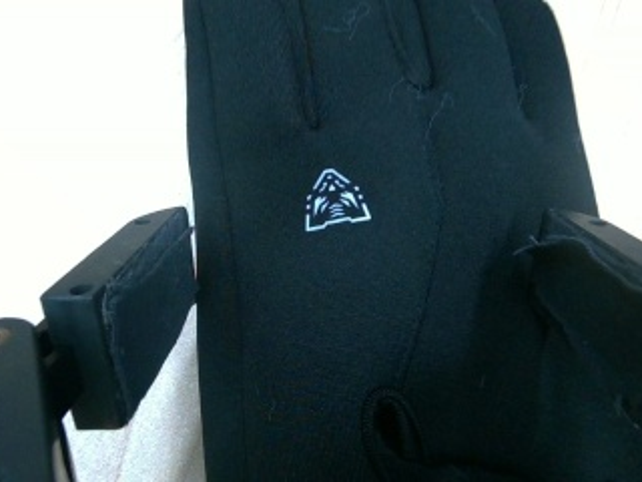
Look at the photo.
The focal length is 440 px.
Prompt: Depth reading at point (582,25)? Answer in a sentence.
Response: The depth of point (582,25) is 15.1 centimetres.

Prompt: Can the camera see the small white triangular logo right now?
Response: yes

